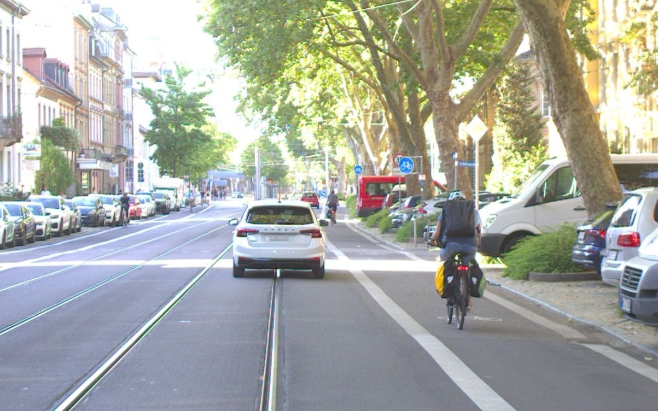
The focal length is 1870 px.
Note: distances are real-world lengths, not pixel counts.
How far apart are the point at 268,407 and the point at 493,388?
2.44 metres

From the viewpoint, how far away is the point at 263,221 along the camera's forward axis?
3381 cm

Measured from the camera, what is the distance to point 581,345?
1990 cm

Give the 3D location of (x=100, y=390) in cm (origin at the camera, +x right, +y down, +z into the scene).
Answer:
(-179, 144, 1470)

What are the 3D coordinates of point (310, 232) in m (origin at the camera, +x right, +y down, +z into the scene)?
(-0.32, 0.49, 33.53)

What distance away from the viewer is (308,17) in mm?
71164

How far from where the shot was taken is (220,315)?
23.3 m

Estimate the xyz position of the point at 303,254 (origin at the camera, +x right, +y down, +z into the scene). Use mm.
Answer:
(-453, 873, 33602)

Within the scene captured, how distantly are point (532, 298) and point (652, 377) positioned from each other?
12.4 metres

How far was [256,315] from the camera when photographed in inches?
916

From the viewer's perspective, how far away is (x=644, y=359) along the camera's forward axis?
60.9ft

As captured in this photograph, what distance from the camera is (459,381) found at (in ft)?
50.7

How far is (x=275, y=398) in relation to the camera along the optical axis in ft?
46.5

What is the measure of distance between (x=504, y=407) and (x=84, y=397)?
316 cm

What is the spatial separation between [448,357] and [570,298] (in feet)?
34.0

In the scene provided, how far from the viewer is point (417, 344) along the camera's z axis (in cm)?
1937
